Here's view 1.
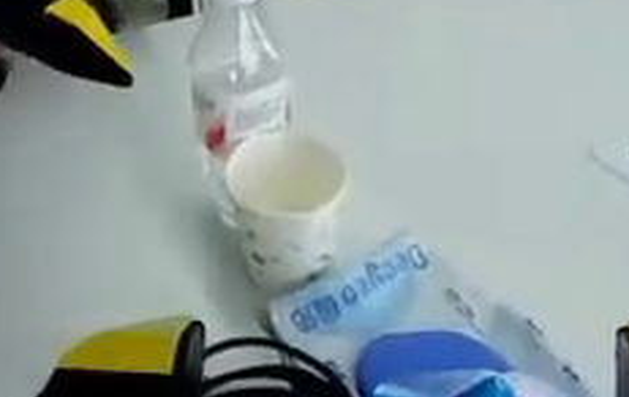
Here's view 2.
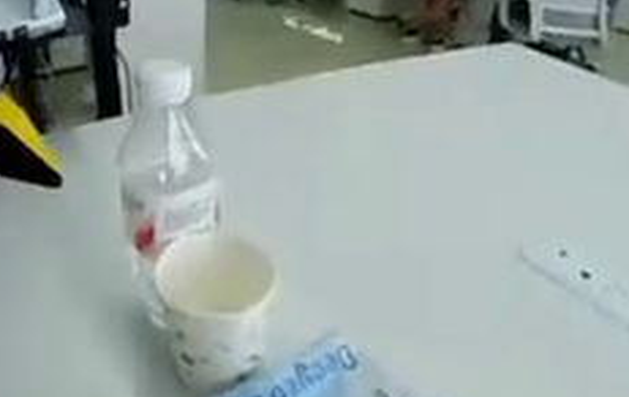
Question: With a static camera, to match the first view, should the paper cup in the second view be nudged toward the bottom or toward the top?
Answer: toward the top

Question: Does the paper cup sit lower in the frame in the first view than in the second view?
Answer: no

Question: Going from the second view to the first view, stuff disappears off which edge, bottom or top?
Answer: top

